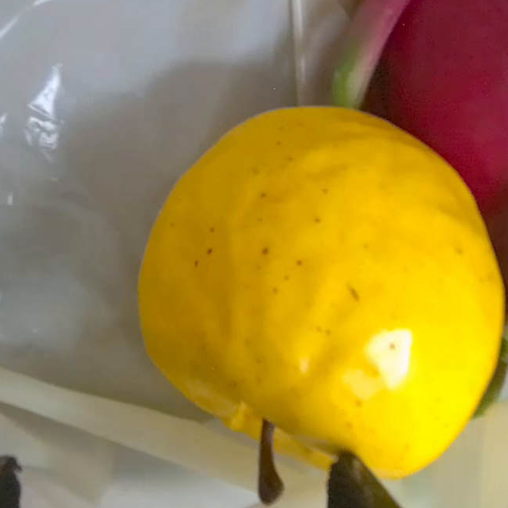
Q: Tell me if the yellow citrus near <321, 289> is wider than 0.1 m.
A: nope
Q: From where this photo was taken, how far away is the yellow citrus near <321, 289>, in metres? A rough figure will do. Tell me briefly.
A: It's about 0.09 m away.
